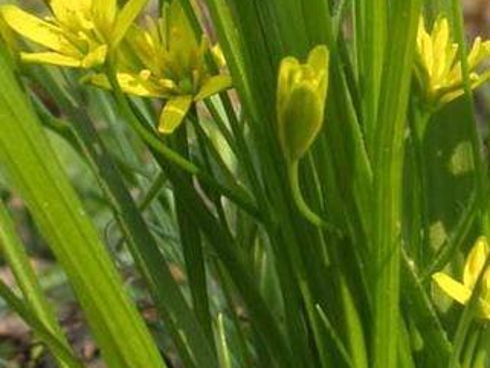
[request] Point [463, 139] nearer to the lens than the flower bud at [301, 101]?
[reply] no
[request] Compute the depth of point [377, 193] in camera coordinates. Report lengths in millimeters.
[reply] 351 mm
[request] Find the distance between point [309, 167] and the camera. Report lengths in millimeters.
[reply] 367 mm
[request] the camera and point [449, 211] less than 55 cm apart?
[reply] yes
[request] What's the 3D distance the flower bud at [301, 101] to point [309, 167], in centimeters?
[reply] 3.9 cm
